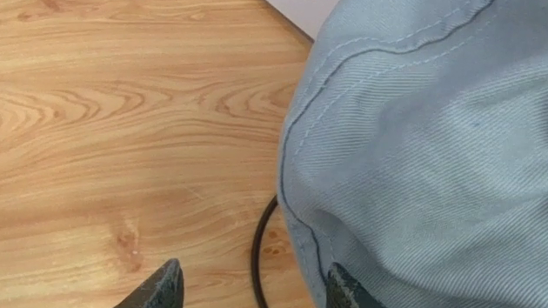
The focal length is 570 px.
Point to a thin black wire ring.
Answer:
(267, 302)

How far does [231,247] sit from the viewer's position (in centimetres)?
35.7

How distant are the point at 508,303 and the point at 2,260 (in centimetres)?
29.3

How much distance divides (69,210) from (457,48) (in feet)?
0.876

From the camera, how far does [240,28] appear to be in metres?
0.413

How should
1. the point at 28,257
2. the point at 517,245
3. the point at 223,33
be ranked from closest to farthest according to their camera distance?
the point at 517,245
the point at 28,257
the point at 223,33

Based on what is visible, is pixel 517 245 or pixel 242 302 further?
pixel 242 302

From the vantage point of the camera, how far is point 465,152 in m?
0.135

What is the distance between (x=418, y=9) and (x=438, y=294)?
0.077 meters

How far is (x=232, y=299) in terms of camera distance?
1.135 feet

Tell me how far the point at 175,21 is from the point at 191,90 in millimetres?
54

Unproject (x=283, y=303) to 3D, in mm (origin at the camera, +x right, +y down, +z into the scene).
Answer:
(6, 95, 351)

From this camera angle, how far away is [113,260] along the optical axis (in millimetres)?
339

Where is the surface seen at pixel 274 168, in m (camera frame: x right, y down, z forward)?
(0.000, 0.010, 0.382)

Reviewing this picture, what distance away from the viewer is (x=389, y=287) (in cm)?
14.5

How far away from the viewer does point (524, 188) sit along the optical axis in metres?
0.133

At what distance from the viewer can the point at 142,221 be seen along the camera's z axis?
35.1 centimetres

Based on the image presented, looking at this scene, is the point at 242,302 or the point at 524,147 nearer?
the point at 524,147
